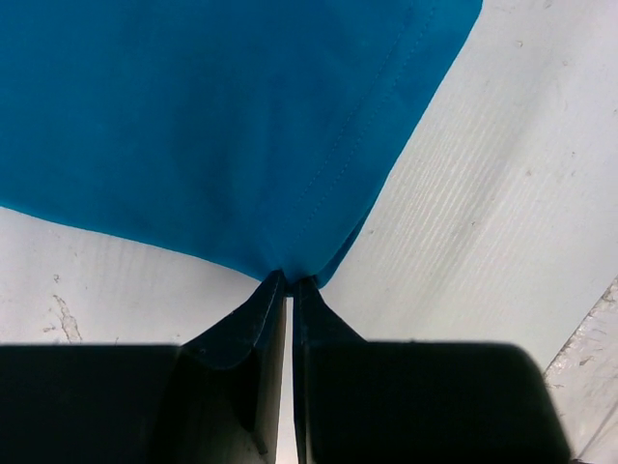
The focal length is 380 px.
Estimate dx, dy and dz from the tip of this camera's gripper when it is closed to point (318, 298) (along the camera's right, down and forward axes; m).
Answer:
(0.010, 0.001, -0.034)

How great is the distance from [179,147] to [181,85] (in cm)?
2.2

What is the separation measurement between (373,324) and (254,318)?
11.6cm

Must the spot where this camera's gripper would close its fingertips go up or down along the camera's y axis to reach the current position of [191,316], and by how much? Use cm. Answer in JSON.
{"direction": "down", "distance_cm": 1.9}

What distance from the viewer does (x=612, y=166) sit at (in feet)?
0.631

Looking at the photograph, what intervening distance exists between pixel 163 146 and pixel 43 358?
11.7 cm

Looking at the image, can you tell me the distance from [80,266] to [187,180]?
5.6 cm

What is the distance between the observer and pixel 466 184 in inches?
6.95

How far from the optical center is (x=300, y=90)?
142 millimetres

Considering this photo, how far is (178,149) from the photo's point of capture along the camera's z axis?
139 mm

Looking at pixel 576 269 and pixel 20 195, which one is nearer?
pixel 20 195

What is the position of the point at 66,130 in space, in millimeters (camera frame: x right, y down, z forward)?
(-82, -37, 129)

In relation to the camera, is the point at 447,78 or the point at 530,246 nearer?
the point at 447,78

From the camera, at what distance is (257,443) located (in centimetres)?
6.7

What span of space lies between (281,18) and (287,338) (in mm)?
109

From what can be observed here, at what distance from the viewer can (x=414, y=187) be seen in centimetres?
17.1

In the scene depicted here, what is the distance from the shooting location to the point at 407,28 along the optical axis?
14.0 cm

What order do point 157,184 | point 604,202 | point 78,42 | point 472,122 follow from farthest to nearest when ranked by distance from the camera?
point 604,202, point 472,122, point 157,184, point 78,42

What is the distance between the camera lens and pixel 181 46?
12.7 centimetres

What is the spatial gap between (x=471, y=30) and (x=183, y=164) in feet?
0.405

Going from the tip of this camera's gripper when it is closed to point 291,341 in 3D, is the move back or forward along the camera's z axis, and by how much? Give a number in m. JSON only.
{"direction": "back", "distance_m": 0.068}

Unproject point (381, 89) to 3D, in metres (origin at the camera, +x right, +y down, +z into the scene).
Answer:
(0.030, -0.058, 0.148)

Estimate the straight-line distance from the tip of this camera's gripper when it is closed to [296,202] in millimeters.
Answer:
33

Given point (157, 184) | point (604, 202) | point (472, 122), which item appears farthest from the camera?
point (604, 202)

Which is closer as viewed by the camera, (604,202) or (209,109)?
(209,109)

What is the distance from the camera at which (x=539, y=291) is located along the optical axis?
0.219 metres

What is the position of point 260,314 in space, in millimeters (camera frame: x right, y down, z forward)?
(-12, 20, 99)
